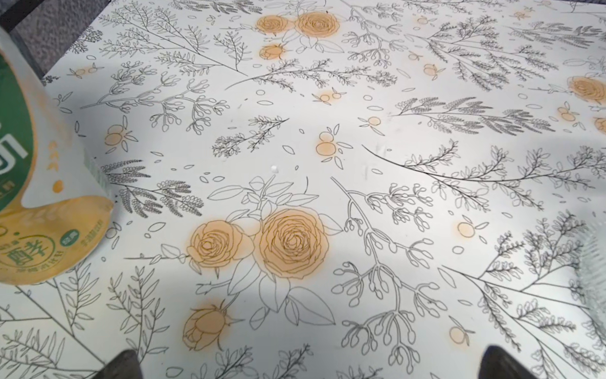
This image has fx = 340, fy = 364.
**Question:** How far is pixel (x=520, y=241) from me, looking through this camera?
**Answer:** 18.8 centimeters

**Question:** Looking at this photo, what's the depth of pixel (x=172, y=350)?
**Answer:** 15.8 centimeters

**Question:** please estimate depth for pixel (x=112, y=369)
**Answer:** 8.7 centimeters

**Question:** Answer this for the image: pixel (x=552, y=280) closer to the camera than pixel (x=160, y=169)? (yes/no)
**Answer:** yes

